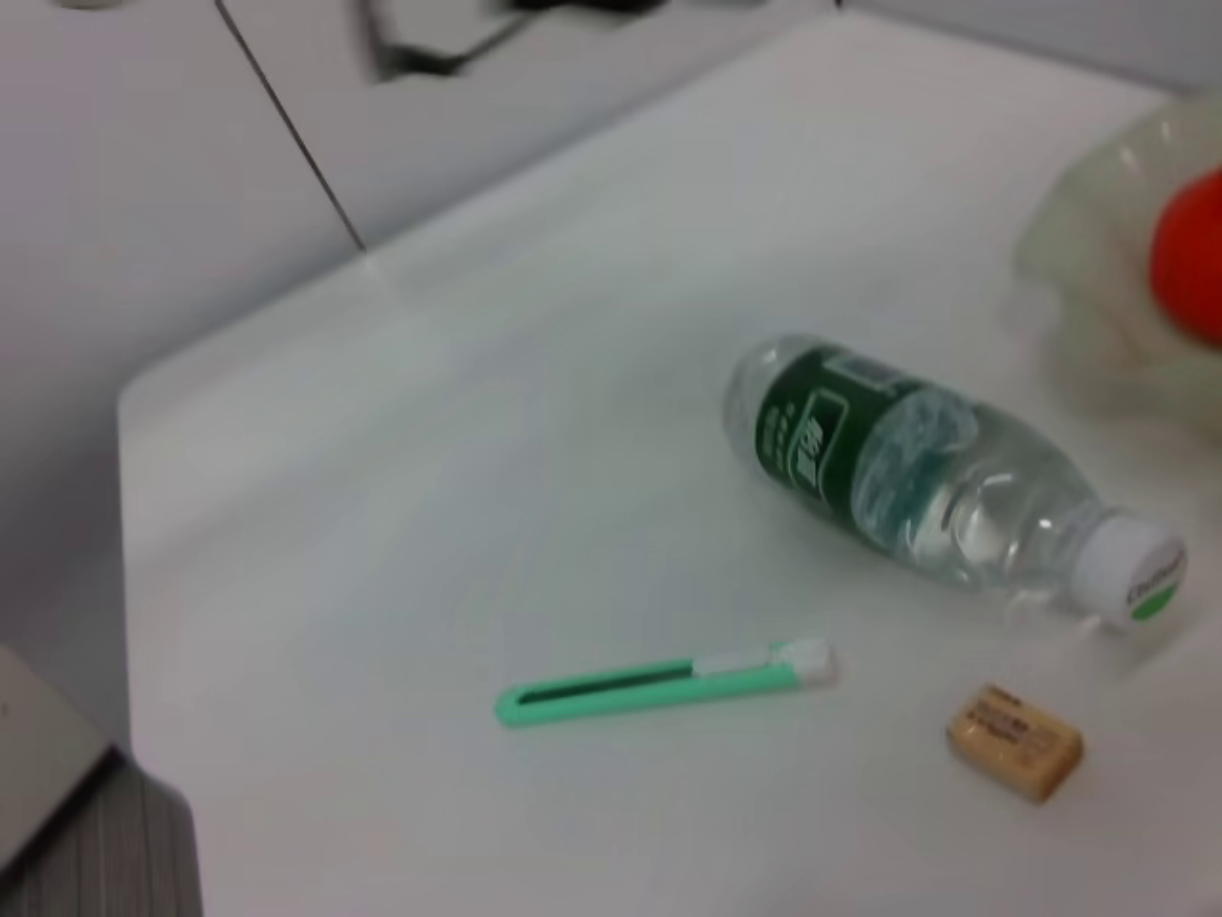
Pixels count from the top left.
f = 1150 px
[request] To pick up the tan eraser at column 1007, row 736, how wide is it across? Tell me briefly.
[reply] 0.9 in or so.
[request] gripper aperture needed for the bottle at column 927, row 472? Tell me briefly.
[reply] Something like 2.4 in.
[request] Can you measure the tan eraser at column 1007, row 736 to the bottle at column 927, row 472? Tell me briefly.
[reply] 3.5 in
